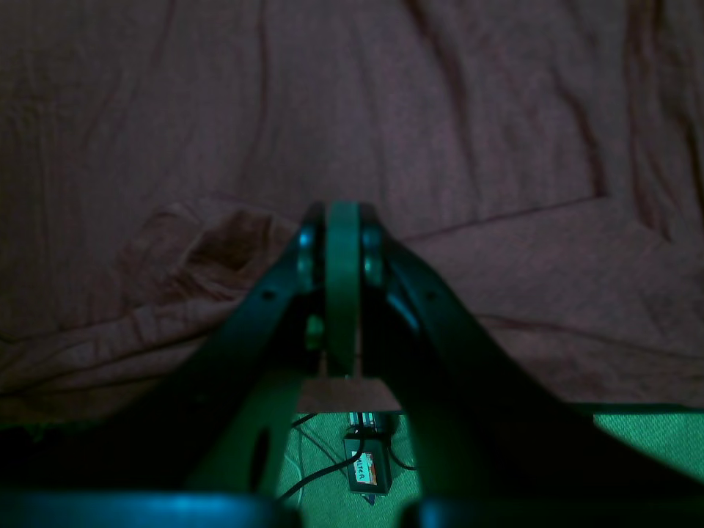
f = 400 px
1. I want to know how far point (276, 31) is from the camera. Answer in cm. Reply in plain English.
Seen from the camera, point (276, 31) lies at a depth of 22.1 centimeters.
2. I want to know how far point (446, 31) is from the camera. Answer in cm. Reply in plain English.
Seen from the camera, point (446, 31) lies at a depth of 19.4 centimeters.
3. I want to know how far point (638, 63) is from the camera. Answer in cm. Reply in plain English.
Seen from the camera, point (638, 63) lies at a depth of 17.2 centimeters.
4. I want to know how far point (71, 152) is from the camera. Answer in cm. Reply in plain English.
Seen from the camera, point (71, 152) lies at a depth of 26.8 centimeters.
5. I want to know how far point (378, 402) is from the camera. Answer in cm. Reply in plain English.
Seen from the camera, point (378, 402) lies at a depth of 21.3 centimeters.
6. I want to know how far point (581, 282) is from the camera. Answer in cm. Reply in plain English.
Seen from the camera, point (581, 282) lies at a depth of 17.6 centimeters.
